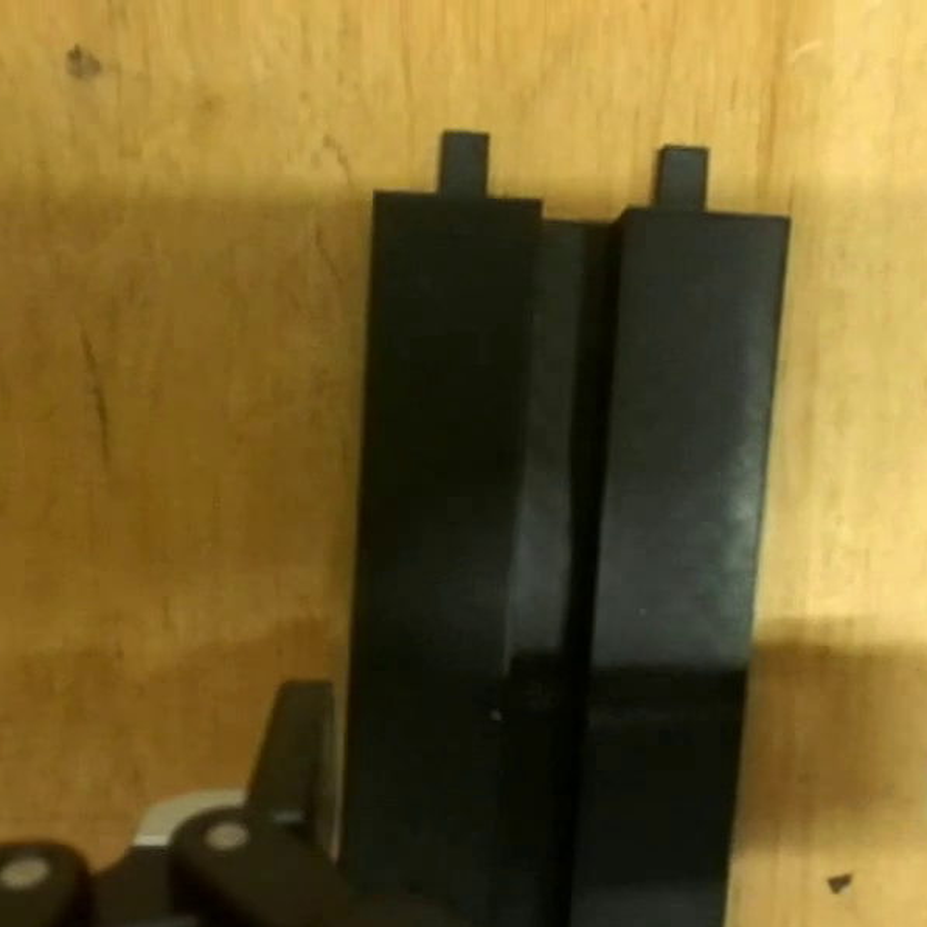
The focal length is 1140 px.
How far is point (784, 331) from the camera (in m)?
0.19
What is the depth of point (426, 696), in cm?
18.3
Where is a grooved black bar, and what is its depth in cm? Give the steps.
Location: (702, 261)
Edge pixels: (597, 591), (752, 602)
Size in pixels = √((752 − 597)² + (602 − 591)²) = 155 px
True size ≈ 2.5 cm
Distance from the camera = focal length × true size / size in pixels = 1140 × 2.5 / 155 = 18.4 cm
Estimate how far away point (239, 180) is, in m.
0.18
